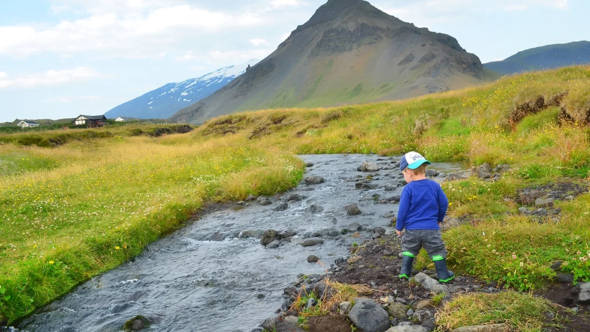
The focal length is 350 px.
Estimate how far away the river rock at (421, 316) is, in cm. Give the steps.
Edges: (411, 317), (432, 313)
Physical size ≈ 32.6 cm
Size in pixels = √((432 − 411)² + (317 − 313)²) = 21 px
Depth = focal length × physical size / size in pixels = 350 × 32.6 / 21 = 543.3 cm
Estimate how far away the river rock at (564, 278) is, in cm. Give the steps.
Edges: (555, 277), (573, 277)
Physical size ≈ 28.3 cm
Size in pixels = 573 − 555 = 18 px
Depth = focal length × physical size / size in pixels = 350 × 28.3 / 18 = 550.3 cm
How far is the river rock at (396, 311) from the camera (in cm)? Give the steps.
Edges: (387, 310), (407, 310)
Physical size ≈ 31.8 cm
Size in pixels = 407 − 387 = 20 px
Depth = focal length × physical size / size in pixels = 350 × 31.8 / 20 = 556.5 cm
